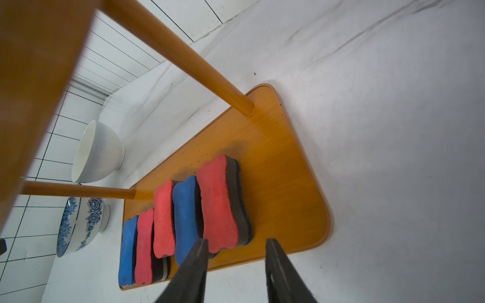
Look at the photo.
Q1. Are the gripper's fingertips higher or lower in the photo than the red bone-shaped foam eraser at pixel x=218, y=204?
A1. lower

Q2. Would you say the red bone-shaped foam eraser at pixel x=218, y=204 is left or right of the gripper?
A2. left

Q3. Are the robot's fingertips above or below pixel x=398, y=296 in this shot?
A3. above

